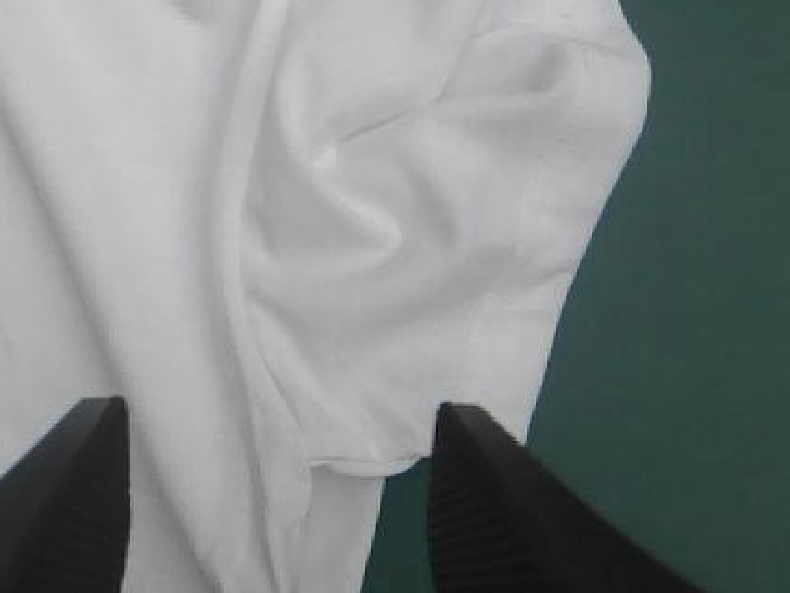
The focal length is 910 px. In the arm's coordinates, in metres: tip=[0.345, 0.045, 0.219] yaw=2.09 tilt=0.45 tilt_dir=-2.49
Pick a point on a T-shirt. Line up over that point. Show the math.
T-shirt: at (236, 128)
Going straight down, the gripper lands at: (302, 380)
Offset right in the image ~ -0.020 m
Offset up in the image ~ 0.071 m
Image right, in the arm's axes = (cos(yaw), sin(yaw)) = (cos(2.09), sin(2.09)) = (-0.496, 0.868)
Image up, in the arm's axes = (-sin(yaw), cos(yaw)) = (-0.868, -0.496)
Move = offset right * image right + offset up * image up = -0.020 * (-0.496, 0.868) + 0.071 * (-0.868, -0.496) = (-0.052, -0.053) m
New position = tip + move = (0.345, 0.045) + (-0.052, -0.053) = (0.293, -0.008) m
Length of the move = sqrt((-0.052)**2 + (-0.053)**2) = 0.074 m
Lined up to begin with (within 0.02 m)? 0.074 >= 0.02, so no
